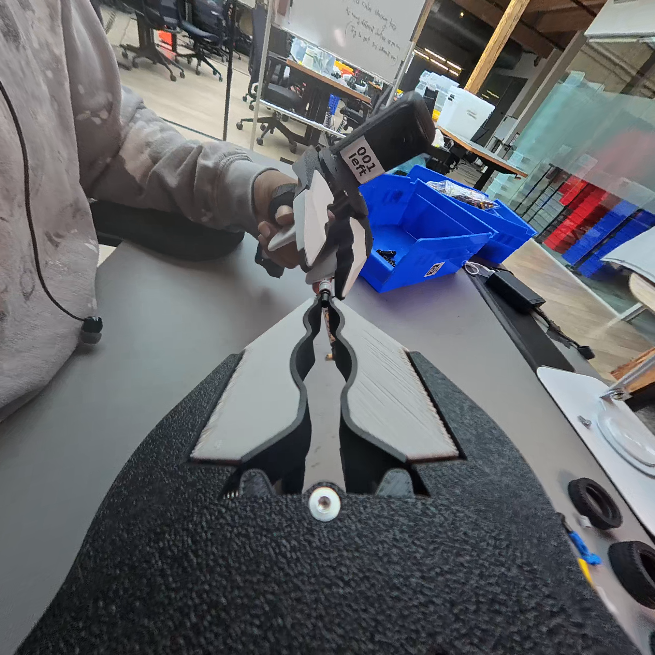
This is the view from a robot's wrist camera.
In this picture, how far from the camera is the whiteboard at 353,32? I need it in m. It's about 1.782m away.
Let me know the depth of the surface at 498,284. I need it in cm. Around 58.1cm.
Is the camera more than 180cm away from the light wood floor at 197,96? Yep
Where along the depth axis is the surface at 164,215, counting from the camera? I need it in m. I'd say 0.343m.
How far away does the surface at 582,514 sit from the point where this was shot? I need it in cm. Looks like 26.8cm.
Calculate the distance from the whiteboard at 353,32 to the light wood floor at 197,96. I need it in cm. It comes to 236.2cm.
